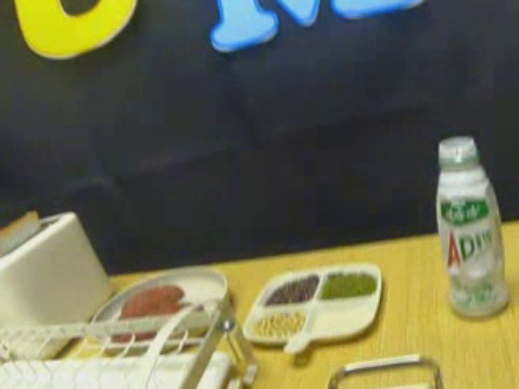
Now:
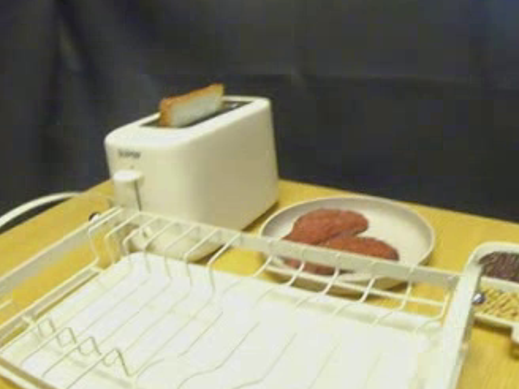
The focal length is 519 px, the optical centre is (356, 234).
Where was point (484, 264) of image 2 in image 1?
[273, 296]
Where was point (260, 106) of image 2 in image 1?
[67, 220]
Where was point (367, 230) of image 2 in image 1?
[183, 296]
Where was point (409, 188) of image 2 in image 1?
[229, 248]
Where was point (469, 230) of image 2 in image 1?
[265, 270]
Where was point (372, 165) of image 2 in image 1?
[192, 236]
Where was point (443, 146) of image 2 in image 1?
[241, 202]
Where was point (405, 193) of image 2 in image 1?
[228, 252]
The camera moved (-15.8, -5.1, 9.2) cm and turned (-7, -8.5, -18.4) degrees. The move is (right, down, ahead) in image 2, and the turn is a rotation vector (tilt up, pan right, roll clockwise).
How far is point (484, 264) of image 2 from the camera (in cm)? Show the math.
Same point in image 1: (273, 296)
Lens distortion: too large to triangulate
Estimated depth: about 56.6 cm
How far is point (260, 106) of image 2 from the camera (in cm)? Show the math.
Same point in image 1: (67, 220)
Lens distortion: too large to triangulate
Estimated depth: about 63.5 cm
